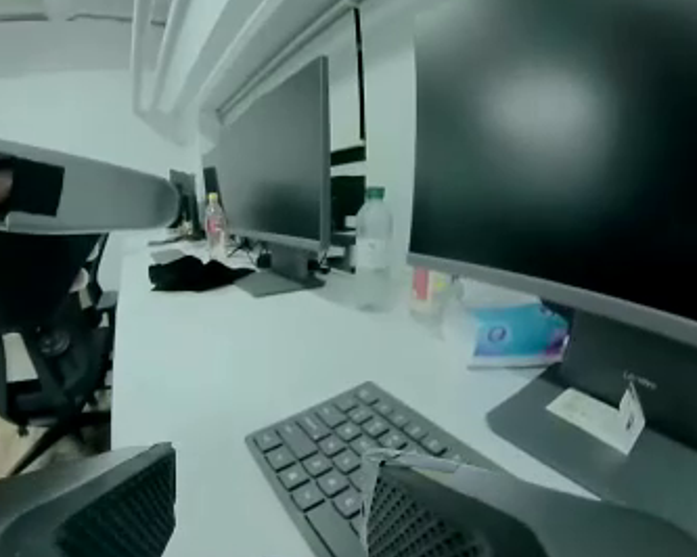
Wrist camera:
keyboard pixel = (x=340, y=455)
